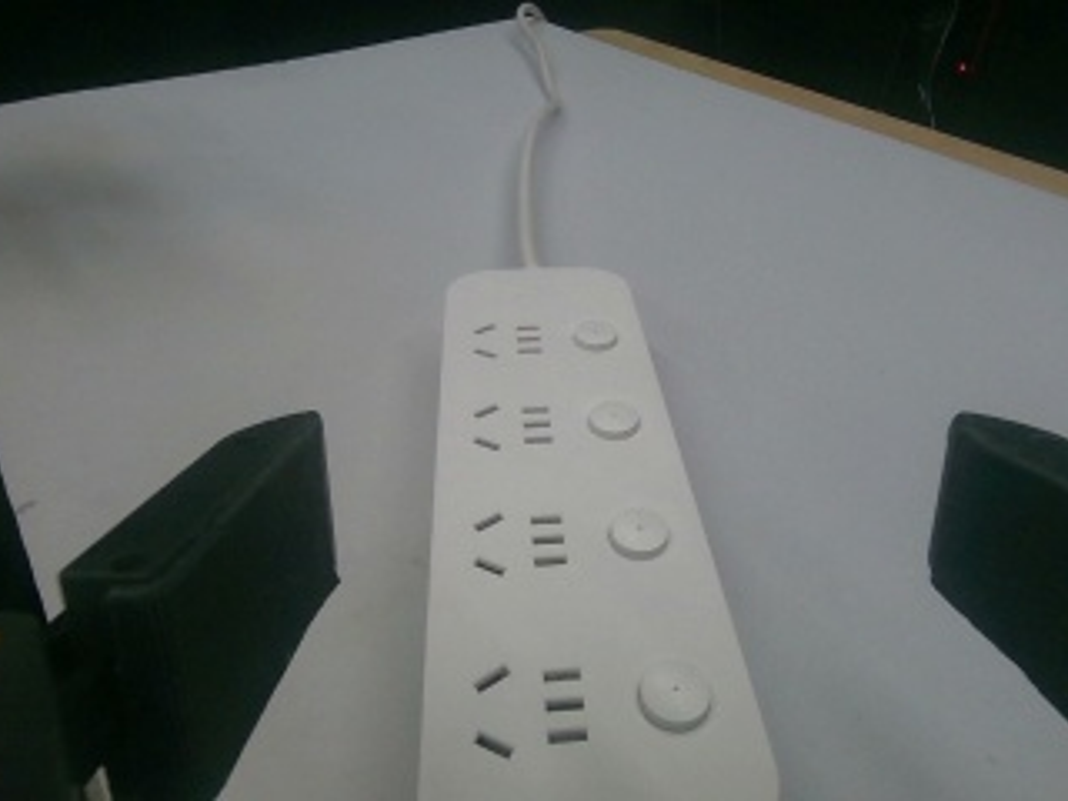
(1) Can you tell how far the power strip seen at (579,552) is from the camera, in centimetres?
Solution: The power strip seen at (579,552) has a depth from the camera of 17 centimetres.
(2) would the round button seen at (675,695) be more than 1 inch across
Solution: No
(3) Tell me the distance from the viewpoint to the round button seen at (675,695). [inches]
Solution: Seen from the camera, the round button seen at (675,695) lies at a depth of 6 inches.
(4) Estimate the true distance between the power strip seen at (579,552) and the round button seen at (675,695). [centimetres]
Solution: Taking depth into account, the power strip seen at (579,552) and the round button seen at (675,695) are 4 centimetres apart.
